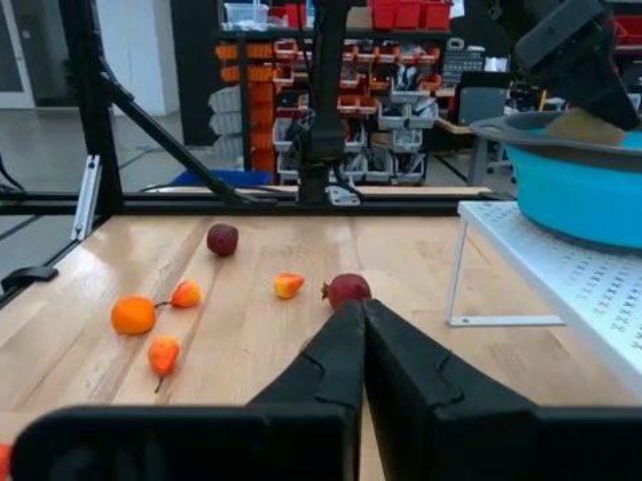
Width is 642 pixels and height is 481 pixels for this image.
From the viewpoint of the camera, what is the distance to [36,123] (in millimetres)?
5165

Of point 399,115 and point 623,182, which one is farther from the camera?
point 399,115

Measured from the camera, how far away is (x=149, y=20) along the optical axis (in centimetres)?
469.1

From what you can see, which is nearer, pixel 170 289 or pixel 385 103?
pixel 170 289

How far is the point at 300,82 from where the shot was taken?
2456 millimetres

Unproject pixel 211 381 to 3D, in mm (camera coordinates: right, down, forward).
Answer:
(-98, 126, 386)

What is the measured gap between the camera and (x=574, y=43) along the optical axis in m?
0.292

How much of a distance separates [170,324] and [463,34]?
4.550m

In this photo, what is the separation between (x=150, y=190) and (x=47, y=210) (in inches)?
7.27

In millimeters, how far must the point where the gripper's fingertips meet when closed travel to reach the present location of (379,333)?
26

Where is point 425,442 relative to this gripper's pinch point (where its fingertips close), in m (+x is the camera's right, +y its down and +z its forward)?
(0.004, 0.008, -0.051)

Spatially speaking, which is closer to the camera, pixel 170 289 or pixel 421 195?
pixel 170 289

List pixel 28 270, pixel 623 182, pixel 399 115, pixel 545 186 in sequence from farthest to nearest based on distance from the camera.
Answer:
pixel 399 115, pixel 28 270, pixel 545 186, pixel 623 182

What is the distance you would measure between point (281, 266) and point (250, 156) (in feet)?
7.581

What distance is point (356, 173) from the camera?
2.355 meters

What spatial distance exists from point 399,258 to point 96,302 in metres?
0.396

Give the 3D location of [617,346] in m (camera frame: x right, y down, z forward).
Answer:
(0.150, 0.054, 0.219)

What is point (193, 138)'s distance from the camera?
4.322m

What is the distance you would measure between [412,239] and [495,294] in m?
0.182

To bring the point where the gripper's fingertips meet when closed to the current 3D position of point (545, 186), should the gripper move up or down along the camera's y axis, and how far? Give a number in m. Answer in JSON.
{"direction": "up", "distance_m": 0.059}

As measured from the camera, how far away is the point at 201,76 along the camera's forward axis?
161.33 inches

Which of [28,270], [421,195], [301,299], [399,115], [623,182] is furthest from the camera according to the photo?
[399,115]

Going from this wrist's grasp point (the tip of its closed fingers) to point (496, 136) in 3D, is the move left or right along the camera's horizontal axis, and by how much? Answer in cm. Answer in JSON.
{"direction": "right", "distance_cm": 11.6}

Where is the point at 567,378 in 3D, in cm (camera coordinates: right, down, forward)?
(22.6, 12.7, 39.6)

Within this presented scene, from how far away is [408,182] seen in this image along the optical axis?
2387 millimetres

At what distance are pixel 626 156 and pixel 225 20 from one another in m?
2.879

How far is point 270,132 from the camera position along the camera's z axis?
2702 mm
